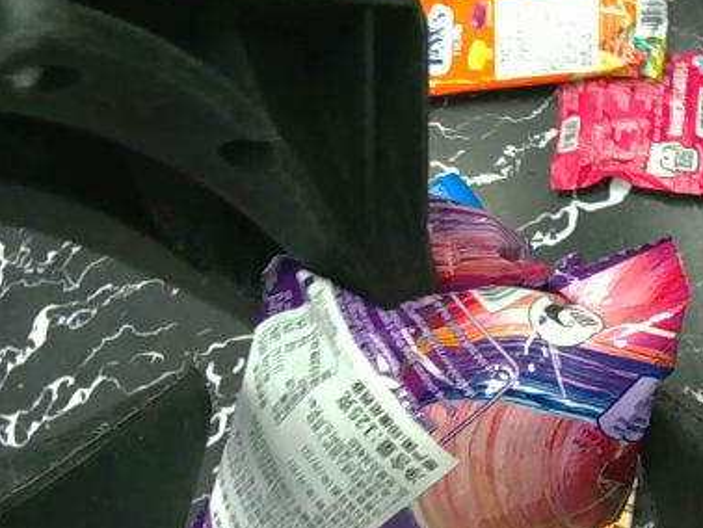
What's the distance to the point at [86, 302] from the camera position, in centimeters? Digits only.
55.0
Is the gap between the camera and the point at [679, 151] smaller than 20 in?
yes
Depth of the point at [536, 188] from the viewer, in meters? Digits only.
0.439
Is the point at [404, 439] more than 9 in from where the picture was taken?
no
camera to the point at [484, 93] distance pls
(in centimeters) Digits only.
46.1
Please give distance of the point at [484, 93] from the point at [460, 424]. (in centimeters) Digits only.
37.8
